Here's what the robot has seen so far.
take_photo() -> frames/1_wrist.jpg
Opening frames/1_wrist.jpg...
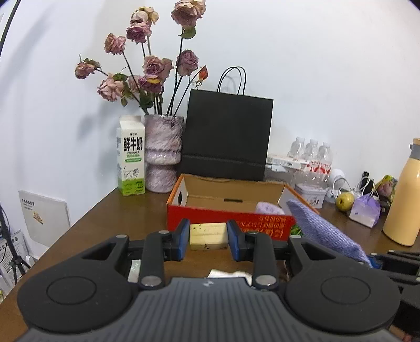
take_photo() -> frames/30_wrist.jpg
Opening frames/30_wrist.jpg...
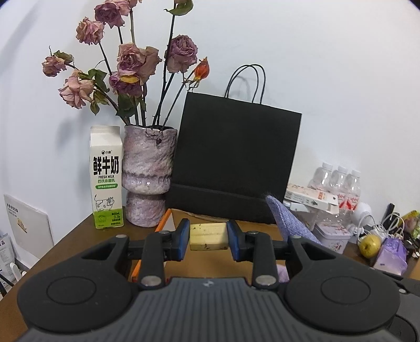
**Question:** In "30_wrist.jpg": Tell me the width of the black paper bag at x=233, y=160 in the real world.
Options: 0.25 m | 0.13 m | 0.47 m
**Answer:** 0.25 m

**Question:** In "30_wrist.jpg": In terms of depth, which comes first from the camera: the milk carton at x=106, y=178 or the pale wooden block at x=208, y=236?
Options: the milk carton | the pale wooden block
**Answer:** the pale wooden block

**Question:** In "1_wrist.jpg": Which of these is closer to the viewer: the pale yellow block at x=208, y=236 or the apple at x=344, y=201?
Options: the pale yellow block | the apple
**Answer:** the pale yellow block

